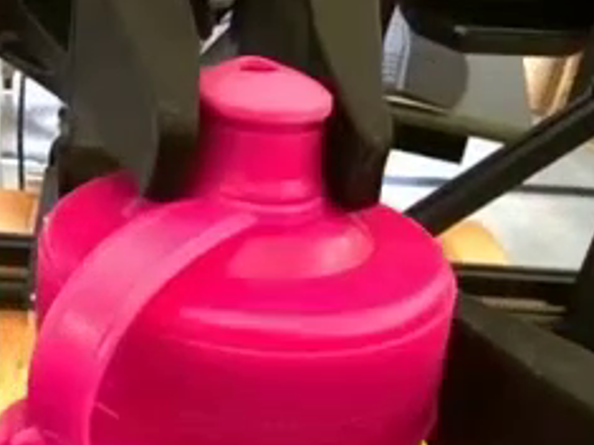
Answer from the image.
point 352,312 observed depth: 8.5 centimetres
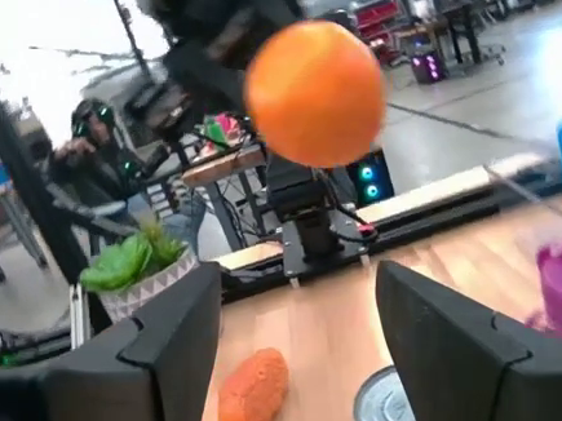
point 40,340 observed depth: 70.9 centimetres
